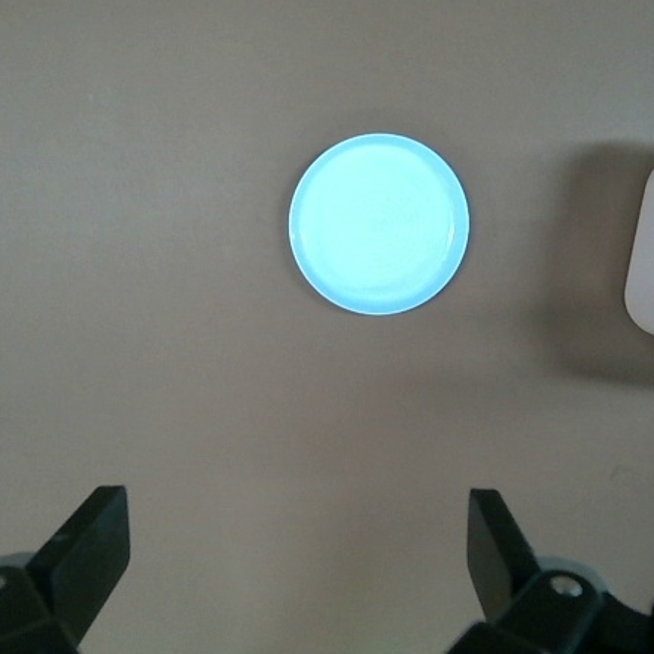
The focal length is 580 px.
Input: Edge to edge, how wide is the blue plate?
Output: 18.6 cm
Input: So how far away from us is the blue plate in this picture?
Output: 60.8 cm
